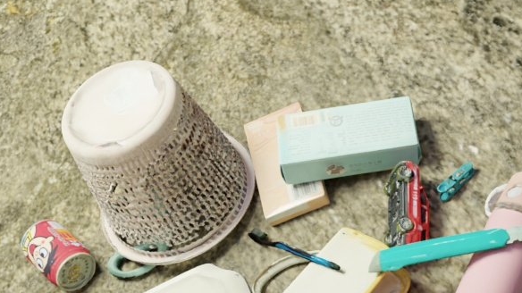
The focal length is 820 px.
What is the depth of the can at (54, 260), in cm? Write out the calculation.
Edge pixels: (30, 226), (87, 284)
Real size ~ 11.2 cm
Size in pixels = sqrt((87 - 30)**2 + (284 - 226)**2) = 81 px
Depth = focal length * real size / size in pixels = 820 * 11.2 / 81 = 113.4 cm
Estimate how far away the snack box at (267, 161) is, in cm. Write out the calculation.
Edge pixels: (269, 113), (300, 215)
Real size ~ 14.0 cm
Size in pixels = sqrt((300 - 269)**2 + (215 - 113)**2) = 107 px
Depth = focal length * real size / size in pixels = 820 * 14.0 / 107 = 107.3 cm
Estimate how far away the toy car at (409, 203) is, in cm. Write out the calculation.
Edge pixels: (406, 160), (407, 244)
Real size ~ 9.8 cm
Size in pixels = sqrt((407 - 406)**2 + (244 - 160)**2) = 84 px
Depth = focal length * real size / size in pixels = 820 * 9.8 / 84 = 95.7 cm
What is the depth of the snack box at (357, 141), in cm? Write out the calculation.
Edge pixels: (277, 152), (416, 130)
Real size ~ 17.4 cm
Size in pixels = sqrt((416 - 277)**2 + (152 - 130)**2) = 141 px
Depth = focal length * real size / size in pixels = 820 * 17.4 / 141 = 101.2 cm
